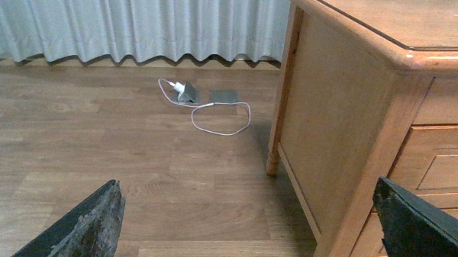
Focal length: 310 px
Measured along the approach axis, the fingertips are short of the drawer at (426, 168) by 25 centimetres.
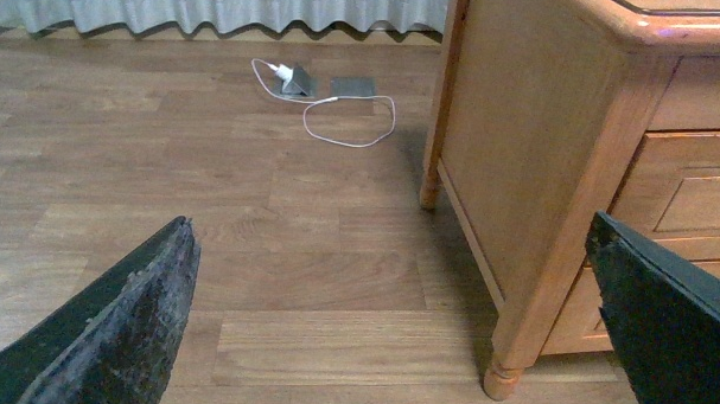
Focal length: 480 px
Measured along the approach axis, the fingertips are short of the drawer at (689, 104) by 24 centimetres.
